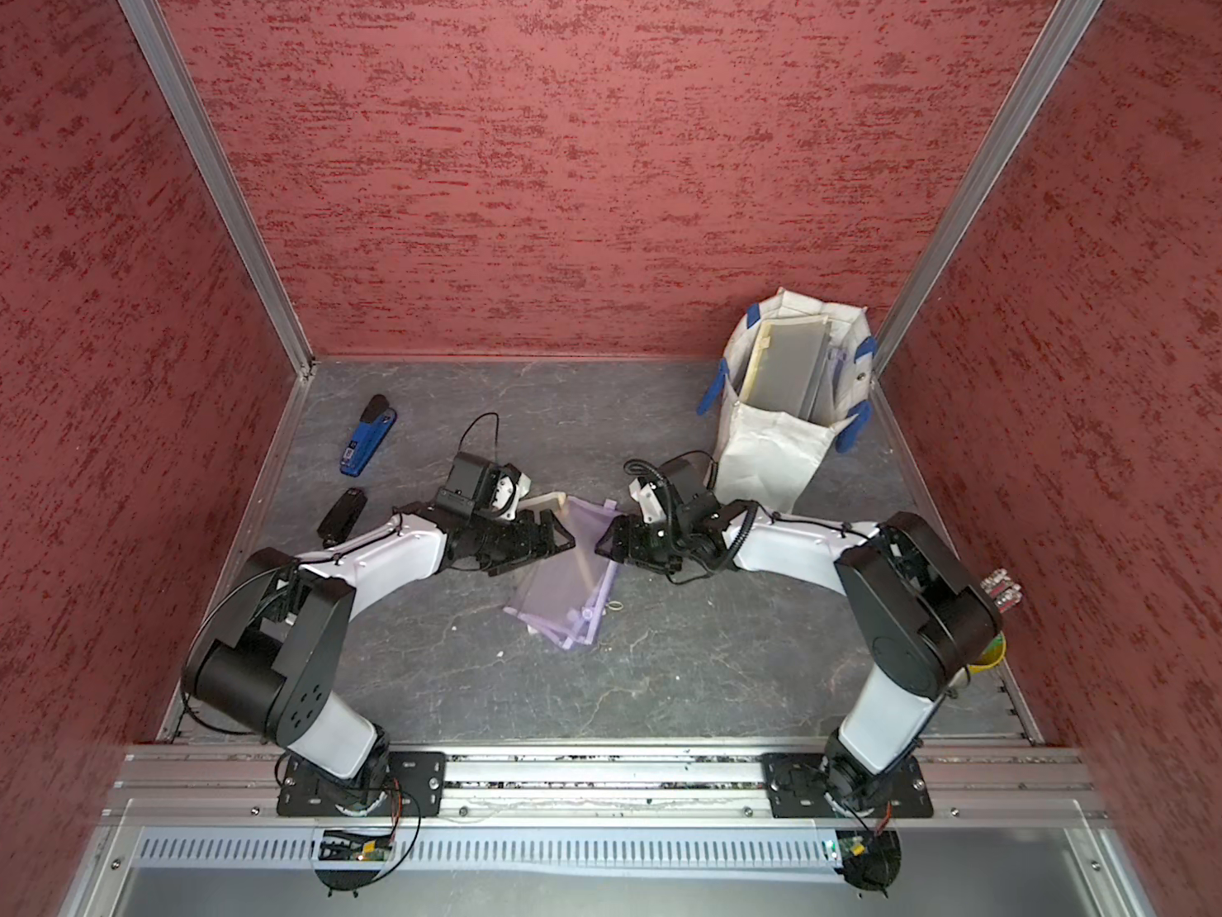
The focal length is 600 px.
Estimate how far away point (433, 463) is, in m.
1.068
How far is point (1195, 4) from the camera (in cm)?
64.1
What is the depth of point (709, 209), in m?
0.991
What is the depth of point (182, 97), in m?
0.843
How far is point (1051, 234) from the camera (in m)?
0.830
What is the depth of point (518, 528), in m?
0.815
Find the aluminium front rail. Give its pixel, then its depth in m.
(973, 784), 0.769 m
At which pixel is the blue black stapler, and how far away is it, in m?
(378, 417), 1.105 m
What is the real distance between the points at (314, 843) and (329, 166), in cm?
93.6
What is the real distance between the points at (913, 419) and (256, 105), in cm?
124.1
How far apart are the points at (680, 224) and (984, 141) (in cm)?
46.4
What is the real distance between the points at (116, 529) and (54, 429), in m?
0.156
